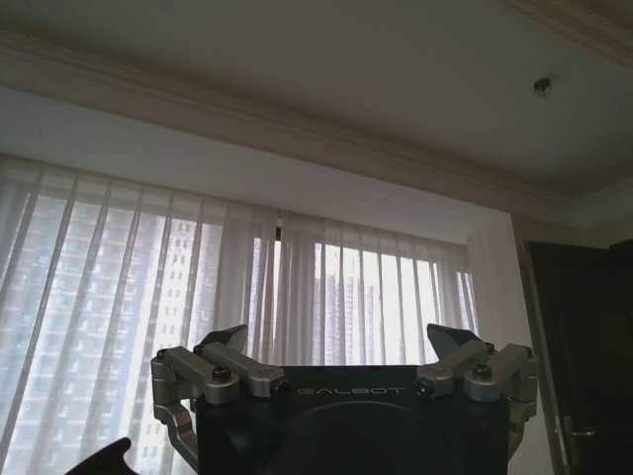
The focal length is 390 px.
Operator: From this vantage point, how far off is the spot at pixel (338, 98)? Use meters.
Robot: 1.9 m
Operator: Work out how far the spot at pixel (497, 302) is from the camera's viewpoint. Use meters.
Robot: 2.5 m
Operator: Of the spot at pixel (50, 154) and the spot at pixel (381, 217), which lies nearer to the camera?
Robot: the spot at pixel (50, 154)
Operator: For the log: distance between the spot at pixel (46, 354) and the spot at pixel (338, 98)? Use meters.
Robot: 2.0 m
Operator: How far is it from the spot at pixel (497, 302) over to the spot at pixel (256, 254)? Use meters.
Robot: 1.6 m
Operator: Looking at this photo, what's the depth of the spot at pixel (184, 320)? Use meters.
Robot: 2.4 m
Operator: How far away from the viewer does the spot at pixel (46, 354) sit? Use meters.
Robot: 2.0 m
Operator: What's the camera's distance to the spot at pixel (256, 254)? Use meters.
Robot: 2.7 m
